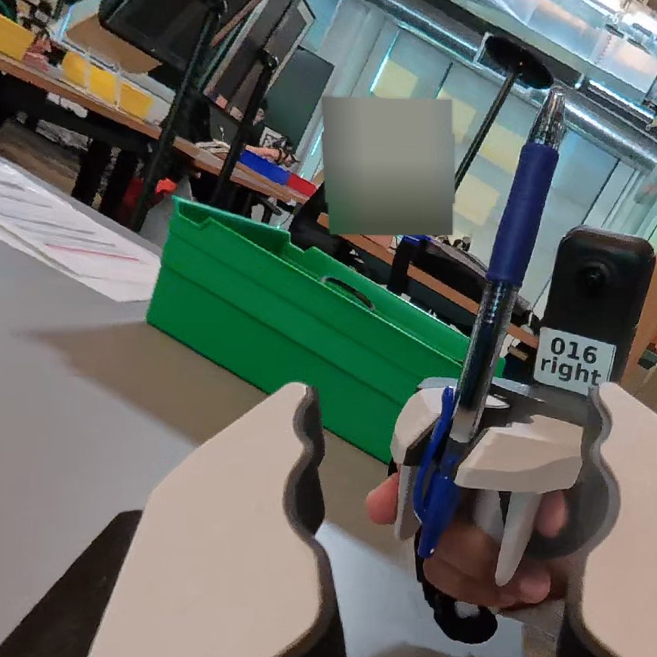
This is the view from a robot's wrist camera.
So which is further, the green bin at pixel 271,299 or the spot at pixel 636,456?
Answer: The green bin at pixel 271,299
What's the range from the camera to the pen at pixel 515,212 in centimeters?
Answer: About 16.1 centimetres
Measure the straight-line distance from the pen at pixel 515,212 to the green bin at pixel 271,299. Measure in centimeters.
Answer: About 34.9 centimetres
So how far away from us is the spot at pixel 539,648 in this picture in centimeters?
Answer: About 30.9 centimetres
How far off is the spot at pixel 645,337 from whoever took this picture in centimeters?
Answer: About 264.5 centimetres
